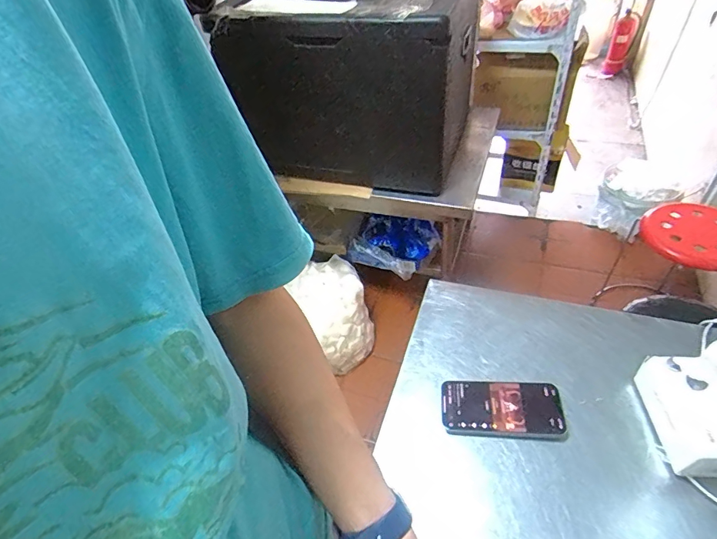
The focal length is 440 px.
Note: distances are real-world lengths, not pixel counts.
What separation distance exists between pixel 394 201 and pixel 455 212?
0.633ft

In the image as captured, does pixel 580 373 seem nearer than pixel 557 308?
Yes

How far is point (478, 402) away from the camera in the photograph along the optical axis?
54.9 cm

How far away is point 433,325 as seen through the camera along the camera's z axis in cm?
65.4

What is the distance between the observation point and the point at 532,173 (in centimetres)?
213.0

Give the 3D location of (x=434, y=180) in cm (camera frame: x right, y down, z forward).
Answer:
(22.5, -26.4, 129.8)

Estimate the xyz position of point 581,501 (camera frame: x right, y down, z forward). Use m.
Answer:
(0.241, 0.251, 0.472)

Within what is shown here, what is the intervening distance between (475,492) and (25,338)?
47.8 centimetres

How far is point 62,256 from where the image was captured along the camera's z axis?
15.3cm

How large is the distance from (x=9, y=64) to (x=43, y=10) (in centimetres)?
2.5

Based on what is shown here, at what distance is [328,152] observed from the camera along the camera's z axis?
1.30 meters

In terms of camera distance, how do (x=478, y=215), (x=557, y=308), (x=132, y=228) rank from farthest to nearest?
(x=478, y=215) → (x=557, y=308) → (x=132, y=228)

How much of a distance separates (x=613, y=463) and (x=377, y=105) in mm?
944

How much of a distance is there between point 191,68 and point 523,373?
1.715 ft

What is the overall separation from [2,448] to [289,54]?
4.015 ft

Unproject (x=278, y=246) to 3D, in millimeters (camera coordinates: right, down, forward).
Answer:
(-56, -17, 309)

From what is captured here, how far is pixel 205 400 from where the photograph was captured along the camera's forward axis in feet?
0.67

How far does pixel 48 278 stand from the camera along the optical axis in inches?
5.89

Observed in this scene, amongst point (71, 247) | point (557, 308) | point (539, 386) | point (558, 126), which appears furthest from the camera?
point (558, 126)

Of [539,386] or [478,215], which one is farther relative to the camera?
[478,215]

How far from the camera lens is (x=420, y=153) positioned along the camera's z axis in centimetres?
124.2

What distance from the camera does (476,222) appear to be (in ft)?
7.28

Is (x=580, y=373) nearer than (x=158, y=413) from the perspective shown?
No
